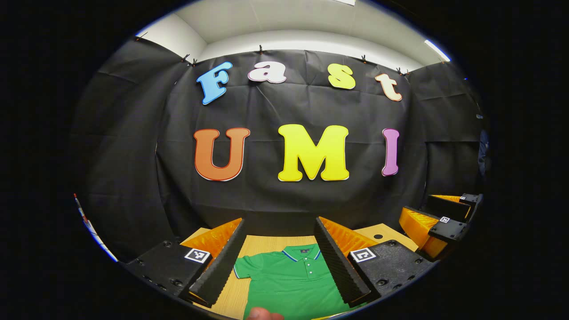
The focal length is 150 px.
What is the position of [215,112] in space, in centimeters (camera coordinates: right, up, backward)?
(-39.1, 33.0, -71.1)

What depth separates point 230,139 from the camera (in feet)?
2.275

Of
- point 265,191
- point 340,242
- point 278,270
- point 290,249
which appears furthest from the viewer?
point 265,191

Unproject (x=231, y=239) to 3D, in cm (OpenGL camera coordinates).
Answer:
(-4.2, -7.2, -9.6)

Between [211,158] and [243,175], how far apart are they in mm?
205

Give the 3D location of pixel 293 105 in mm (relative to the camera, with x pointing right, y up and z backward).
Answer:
(57, 345, -705)

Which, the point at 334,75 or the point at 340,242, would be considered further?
the point at 334,75

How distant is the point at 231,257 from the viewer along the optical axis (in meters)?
0.083

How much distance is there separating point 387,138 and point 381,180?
286 mm

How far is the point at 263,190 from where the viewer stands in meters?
0.651

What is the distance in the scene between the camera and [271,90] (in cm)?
71.8

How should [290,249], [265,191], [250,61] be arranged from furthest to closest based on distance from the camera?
[250,61]
[265,191]
[290,249]

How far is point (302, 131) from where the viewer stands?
67.8 centimetres

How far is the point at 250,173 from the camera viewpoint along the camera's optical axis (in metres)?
0.666

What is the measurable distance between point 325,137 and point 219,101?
0.650m

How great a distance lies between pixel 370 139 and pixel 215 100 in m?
0.928

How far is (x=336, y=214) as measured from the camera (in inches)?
26.02

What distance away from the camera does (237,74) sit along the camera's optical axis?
2.445ft

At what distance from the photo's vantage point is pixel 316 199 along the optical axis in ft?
2.128

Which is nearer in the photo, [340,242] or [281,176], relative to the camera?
[340,242]

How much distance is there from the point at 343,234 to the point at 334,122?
703 mm

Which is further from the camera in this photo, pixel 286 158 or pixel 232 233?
pixel 286 158

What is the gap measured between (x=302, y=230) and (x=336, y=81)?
103.1 cm
